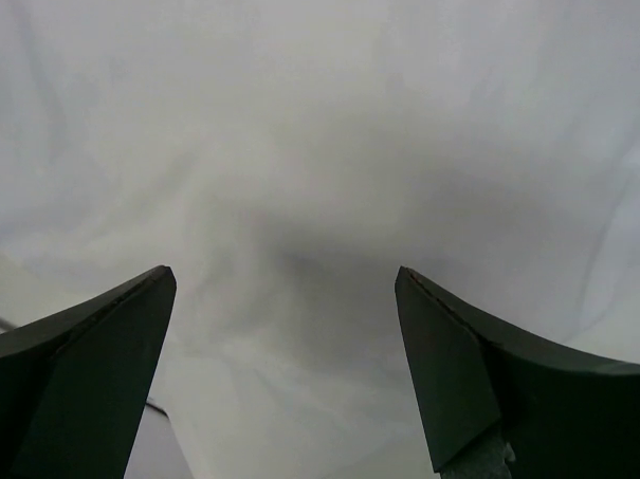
Q: how far ahead along the gripper direction is the white cloth at (288, 135)
Answer in metres.
A: 0.100
